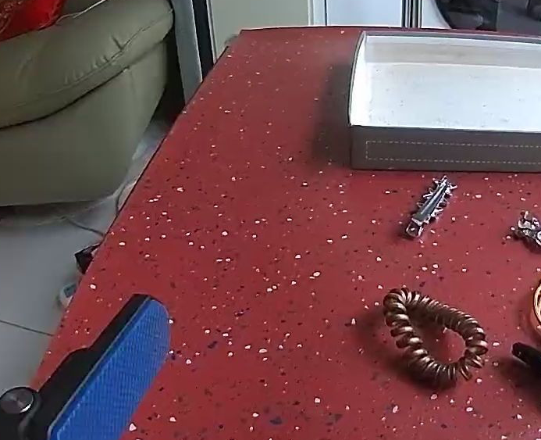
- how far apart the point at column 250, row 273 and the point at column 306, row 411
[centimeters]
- 9.7cm
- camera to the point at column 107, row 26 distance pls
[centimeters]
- 92.0cm
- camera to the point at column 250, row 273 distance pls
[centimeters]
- 28.6cm
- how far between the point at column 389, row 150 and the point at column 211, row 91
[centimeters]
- 22.8cm
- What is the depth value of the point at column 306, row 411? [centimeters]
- 21.2cm
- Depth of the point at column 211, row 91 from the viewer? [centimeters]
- 48.4cm
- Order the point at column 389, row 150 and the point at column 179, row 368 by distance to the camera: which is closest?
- the point at column 179, row 368
